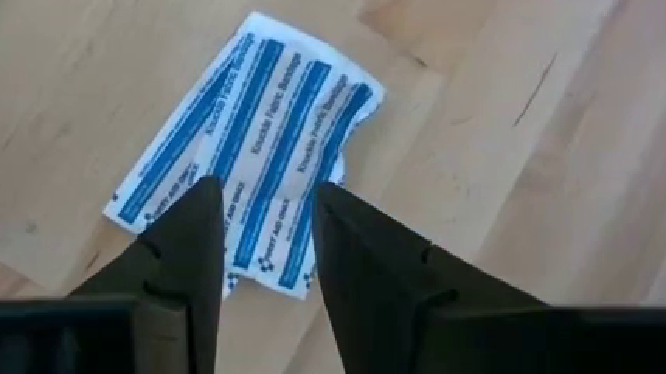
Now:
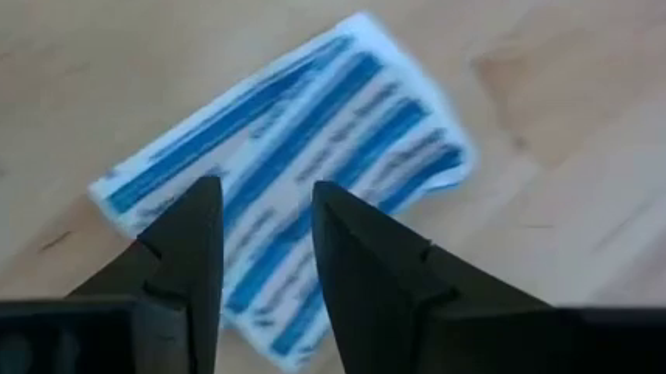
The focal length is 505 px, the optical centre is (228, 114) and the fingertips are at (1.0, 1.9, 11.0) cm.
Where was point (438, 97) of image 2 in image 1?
[334, 52]
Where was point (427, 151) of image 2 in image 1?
[343, 95]
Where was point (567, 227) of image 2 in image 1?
[483, 114]
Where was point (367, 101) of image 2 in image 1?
[282, 75]
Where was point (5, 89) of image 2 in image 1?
[18, 162]
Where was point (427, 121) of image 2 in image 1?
[332, 73]
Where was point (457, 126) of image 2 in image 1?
[357, 69]
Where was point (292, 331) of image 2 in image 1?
[291, 266]
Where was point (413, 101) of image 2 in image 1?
[316, 62]
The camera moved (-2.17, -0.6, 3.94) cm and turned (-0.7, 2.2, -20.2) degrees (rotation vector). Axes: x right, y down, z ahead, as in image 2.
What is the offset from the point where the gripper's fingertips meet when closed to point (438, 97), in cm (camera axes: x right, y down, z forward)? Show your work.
In image 1: (334, 52)
Lens distortion: small
Without the rotation = (334, 52) rotated by (0.7, -2.2, 20.2) degrees = (330, 83)
Disparity in x = 330 - 438 = -108 px
Pixels from centre = 330 - 228 = 102 px
Depth = (focal length · move right - pixels from centre · move ahead) / disparity = (505 · (-2.17) - 102 · 3.94) / (-108) = (-1095.85 - 401.88) / (-108) = -1497.73 / (-108) = 13.9 cm
Right of the camera = (x - centre x) · depth / focal length = (438 - 228) · 13.9 / 505 = 5.8 cm
Down from the camera = (y - centre y) · depth / focal length = (97 - 114) · 13.9 / 505 = -0.5 cm
From the fingertips = (right, down, depth) - fingertips = (5.8, -0.5, 13.9) - (1.0, 1.9, 11.0) = (4.8, -2.4, 2.9) cm
Would the fingertips close on that exact spot? no
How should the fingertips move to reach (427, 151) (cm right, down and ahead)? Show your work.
In image 1: (343, 95)
Lens distortion: small
Without the rotation = (343, 95) rotated by (0.7, -2.2, 20.2) degrees = (324, 126)
Disparity in x = 324 - 427 = -103 px
Pixels from centre = 324 - 228 = 96 px
Depth = (focal length · move right - pixels from centre · move ahead) / disparity = (505 · (-2.17) - 96 · 3.94) / (-103) = (-1095.85 - 378.24) / (-103) = -1474.09 / (-103) = 14.3 cm
Right of the camera = (x - centre x) · depth / focal length = (427 - 228) · 14.3 / 505 = 5.6 cm
Down from the camera = (y - centre y) · depth / focal length = (151 - 114) · 14.3 / 505 = 1.0 cm
From the fingertips = (right, down, depth) - fingertips = (5.6, 1.0, 14.3) - (1.0, 1.9, 11.0) = (4.6, -0.9, 3.3) cm
Would the fingertips close on that exact spot? no
